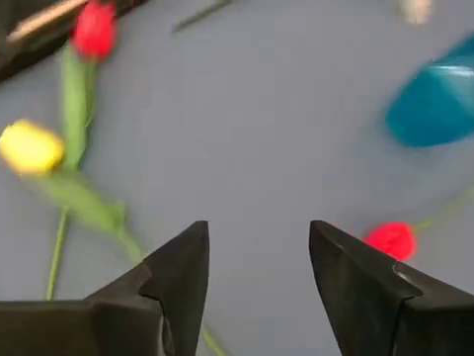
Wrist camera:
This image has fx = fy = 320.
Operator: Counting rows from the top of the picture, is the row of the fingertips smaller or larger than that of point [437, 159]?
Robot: larger
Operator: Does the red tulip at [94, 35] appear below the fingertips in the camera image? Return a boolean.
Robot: false
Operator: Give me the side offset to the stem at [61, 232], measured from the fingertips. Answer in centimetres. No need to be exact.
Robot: left: 16 cm
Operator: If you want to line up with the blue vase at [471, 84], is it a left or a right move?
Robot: right
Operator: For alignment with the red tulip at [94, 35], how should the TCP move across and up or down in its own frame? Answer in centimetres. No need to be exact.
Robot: left: 14 cm, up: 8 cm
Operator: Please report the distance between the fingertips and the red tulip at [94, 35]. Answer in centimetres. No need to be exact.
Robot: roughly 28 cm
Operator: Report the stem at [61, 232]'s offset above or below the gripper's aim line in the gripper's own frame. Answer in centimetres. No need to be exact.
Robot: down: 8 cm
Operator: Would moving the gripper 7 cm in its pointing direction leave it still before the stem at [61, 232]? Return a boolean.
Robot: true
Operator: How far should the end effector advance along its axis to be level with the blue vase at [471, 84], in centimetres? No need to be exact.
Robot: roughly 15 cm
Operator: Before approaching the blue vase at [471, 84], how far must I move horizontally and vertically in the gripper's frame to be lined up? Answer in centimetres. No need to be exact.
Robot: right: 17 cm, up: 4 cm
